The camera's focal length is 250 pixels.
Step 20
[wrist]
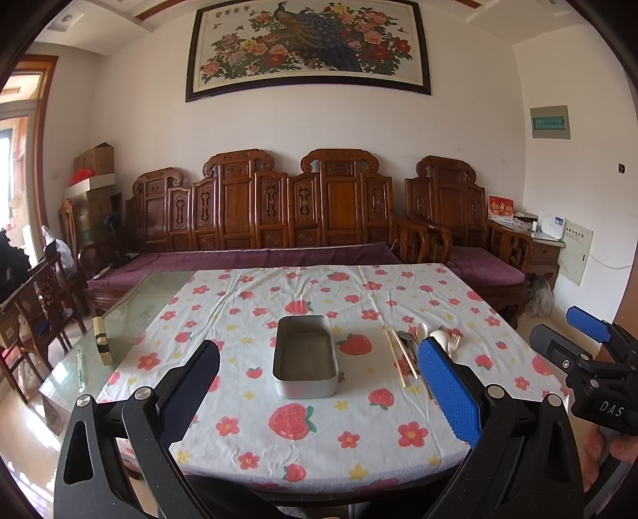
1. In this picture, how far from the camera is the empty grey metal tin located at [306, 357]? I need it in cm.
about 53 cm
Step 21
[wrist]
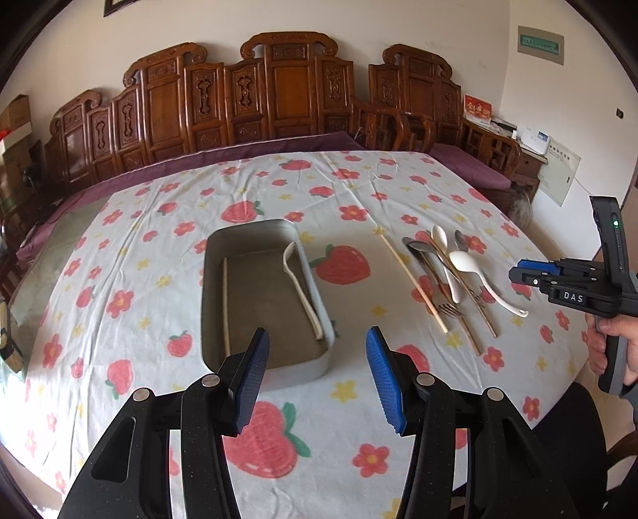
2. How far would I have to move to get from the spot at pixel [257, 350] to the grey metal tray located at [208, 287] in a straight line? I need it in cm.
about 19 cm
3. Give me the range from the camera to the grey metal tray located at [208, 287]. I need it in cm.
about 26 cm
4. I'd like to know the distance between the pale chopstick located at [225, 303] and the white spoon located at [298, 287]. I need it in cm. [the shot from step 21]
about 10 cm
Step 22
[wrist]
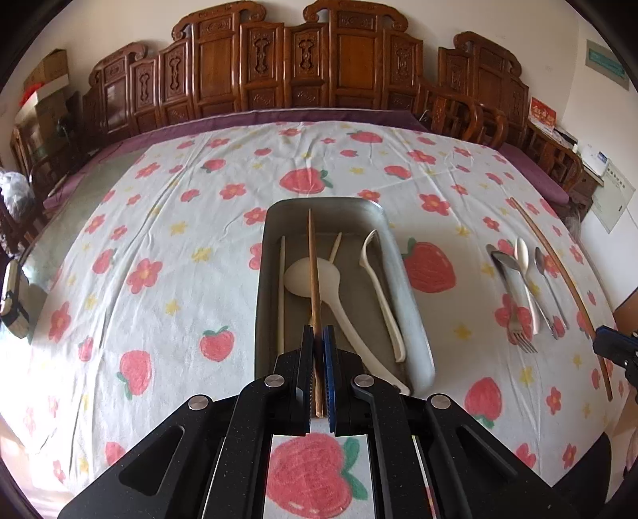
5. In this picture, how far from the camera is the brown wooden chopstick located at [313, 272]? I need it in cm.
about 16 cm
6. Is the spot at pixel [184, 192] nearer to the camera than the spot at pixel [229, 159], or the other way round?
the spot at pixel [184, 192]
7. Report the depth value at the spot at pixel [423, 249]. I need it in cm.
about 29 cm
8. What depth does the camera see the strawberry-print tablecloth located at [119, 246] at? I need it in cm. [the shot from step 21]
about 37 cm
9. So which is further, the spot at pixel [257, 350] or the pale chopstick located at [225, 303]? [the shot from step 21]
the pale chopstick located at [225, 303]
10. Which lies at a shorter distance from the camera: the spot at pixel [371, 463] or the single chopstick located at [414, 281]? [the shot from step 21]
the spot at pixel [371, 463]
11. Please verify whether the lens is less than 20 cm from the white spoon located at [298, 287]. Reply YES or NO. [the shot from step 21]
NO
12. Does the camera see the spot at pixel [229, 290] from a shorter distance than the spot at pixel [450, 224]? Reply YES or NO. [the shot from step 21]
YES
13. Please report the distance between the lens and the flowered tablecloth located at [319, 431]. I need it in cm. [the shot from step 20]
about 35 cm
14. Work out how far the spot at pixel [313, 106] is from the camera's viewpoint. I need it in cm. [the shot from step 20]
about 140 cm
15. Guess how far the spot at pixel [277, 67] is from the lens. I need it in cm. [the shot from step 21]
about 94 cm
